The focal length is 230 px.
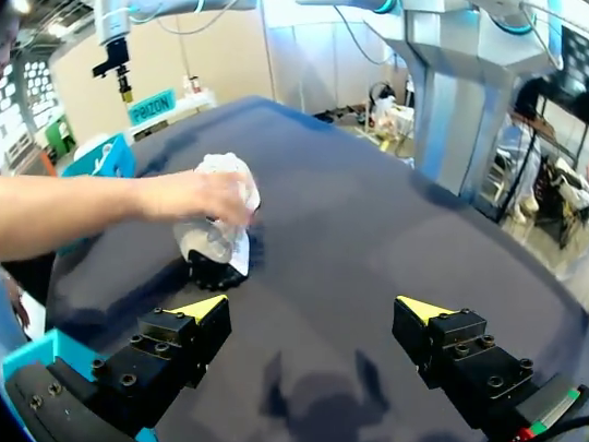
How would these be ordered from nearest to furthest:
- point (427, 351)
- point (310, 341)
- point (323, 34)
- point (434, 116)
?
point (427, 351), point (310, 341), point (434, 116), point (323, 34)

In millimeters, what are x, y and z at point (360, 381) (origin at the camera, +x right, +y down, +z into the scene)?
(68, 178, 202)

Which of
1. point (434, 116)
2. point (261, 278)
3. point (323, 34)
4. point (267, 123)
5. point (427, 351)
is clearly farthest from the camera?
point (323, 34)

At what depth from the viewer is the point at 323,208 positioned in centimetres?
40.3

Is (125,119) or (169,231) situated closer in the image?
(169,231)

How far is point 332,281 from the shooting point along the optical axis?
11.90 inches

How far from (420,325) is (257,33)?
8.030 ft

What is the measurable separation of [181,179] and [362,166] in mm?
379

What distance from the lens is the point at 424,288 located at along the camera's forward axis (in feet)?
0.88

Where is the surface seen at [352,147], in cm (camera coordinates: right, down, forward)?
(14.6, -18.4, 54.9)

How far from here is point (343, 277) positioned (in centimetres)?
30.3

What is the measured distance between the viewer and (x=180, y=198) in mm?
232

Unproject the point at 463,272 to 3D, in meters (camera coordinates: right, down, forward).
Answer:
(0.247, 0.079, 0.269)

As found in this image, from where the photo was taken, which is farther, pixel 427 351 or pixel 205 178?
pixel 205 178

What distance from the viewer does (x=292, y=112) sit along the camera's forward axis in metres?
0.79

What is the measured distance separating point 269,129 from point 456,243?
618 millimetres

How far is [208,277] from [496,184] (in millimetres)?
2215

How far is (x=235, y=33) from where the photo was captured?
1589mm

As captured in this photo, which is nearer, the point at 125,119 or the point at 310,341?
the point at 310,341

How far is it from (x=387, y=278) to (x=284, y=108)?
30.69 inches

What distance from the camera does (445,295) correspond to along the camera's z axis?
0.829 ft

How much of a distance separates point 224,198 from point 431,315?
0.730 feet

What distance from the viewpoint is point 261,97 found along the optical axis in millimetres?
1025
